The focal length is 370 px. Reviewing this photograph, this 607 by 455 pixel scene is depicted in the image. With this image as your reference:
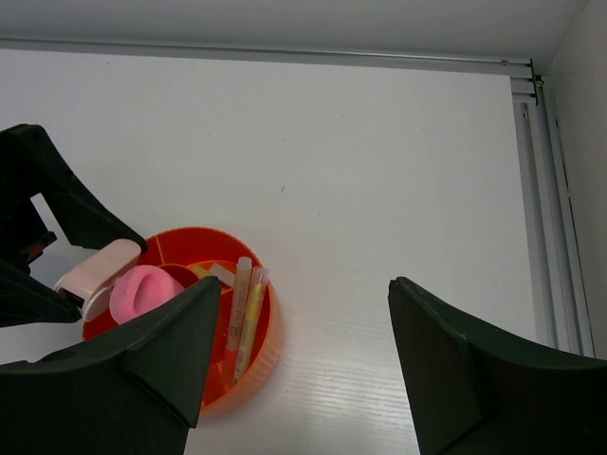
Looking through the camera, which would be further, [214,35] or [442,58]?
[214,35]

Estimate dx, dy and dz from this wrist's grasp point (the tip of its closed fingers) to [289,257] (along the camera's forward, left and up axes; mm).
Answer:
(253, 19, -5)

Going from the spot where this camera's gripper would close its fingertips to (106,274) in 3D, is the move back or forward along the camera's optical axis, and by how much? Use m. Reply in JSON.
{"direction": "forward", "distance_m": 0.106}

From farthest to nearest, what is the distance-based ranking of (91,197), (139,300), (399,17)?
(399,17), (91,197), (139,300)

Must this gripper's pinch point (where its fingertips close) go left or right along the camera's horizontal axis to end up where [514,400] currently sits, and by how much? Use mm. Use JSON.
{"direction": "right", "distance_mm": 36}

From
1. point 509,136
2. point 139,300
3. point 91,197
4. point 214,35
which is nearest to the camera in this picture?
point 139,300

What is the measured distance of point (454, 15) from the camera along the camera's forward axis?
1.661ft

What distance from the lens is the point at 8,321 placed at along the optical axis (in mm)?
243

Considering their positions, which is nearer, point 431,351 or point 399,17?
point 431,351

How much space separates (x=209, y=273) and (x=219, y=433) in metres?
0.142

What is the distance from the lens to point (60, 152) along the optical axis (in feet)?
1.625

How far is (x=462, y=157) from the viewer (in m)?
0.443

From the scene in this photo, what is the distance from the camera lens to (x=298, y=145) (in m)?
0.469

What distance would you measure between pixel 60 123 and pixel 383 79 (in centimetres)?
45.7

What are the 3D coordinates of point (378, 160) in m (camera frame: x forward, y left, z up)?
(0.449, -0.082, 0.086)

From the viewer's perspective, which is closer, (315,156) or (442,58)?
(315,156)

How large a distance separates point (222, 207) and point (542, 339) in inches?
14.08

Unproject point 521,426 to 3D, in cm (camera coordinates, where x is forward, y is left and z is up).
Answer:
(6.0, -3.5, -3.2)

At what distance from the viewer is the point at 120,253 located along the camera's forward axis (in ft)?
0.899

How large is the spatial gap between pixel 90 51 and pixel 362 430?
68.2 centimetres

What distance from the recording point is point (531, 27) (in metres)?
0.502

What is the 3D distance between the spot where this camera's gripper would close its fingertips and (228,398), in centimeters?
16.1

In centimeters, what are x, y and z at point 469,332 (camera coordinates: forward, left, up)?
(8.8, -3.8, -2.4)

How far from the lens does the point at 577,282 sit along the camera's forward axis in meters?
0.389

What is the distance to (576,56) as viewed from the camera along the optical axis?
46.9 cm

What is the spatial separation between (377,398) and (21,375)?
0.329 metres

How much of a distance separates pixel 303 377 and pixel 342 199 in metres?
0.197
